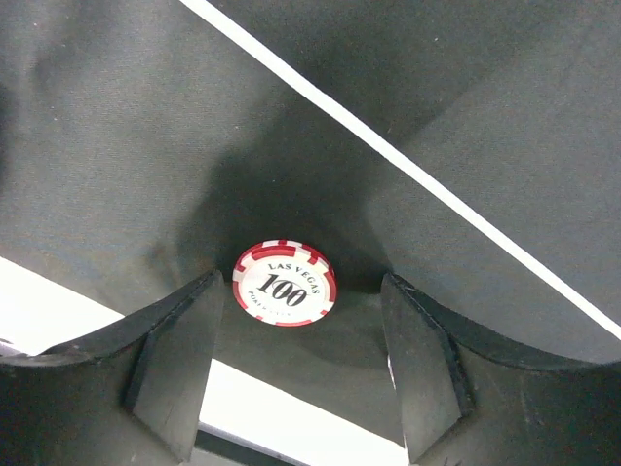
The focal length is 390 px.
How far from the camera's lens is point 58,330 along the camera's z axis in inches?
7.16

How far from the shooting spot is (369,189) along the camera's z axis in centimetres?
12.7

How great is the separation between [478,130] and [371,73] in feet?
0.118

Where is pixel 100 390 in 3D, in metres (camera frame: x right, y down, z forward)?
(-0.034, 0.025, 0.061)

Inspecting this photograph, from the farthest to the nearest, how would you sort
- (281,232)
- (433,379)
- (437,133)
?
(281,232)
(437,133)
(433,379)

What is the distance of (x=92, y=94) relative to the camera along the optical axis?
11.4 cm

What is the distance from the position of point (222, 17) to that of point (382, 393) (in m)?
0.178

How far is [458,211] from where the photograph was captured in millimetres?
129

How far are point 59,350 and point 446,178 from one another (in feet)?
0.366

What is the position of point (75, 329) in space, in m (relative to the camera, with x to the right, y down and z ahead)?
(-0.112, 0.046, 0.180)

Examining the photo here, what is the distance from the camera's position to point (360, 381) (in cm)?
19.0

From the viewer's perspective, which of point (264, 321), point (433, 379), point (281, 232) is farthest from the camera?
point (264, 321)

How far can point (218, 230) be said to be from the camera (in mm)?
141

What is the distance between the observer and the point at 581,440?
0.047 m

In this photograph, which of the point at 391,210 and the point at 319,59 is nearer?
the point at 319,59

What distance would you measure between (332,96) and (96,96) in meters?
0.071

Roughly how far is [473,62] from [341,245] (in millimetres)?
71

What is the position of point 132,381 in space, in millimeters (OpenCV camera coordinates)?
(-34, 28, 73)

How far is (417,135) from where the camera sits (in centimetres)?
11.5

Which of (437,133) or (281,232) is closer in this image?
(437,133)

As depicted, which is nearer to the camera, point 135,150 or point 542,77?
point 542,77

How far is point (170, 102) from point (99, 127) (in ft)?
0.085

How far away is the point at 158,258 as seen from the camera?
151mm
